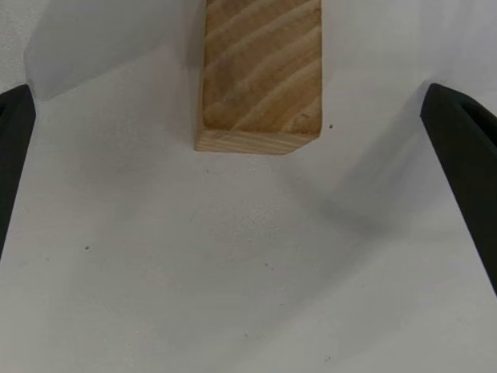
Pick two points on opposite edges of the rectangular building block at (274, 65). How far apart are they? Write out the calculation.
True size ~ 2.5 cm
Opposite edges: (202, 60), (323, 69)
Apparent size = sqrt((323 - 202)**2 + (69 - 60)**2) = 121 px
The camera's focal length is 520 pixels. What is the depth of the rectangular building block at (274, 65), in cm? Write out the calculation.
Distance from the camera = focal length * true size / apparent size = 520 * 2.5 / 121 = 10.7 cm
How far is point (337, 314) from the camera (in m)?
0.180
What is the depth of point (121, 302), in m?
0.177
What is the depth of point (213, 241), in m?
0.160
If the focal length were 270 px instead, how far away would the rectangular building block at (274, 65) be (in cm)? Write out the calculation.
Distance from the camera = focal length * true size / apparent size = 270 * 2.5 / 121 = 5.6 cm
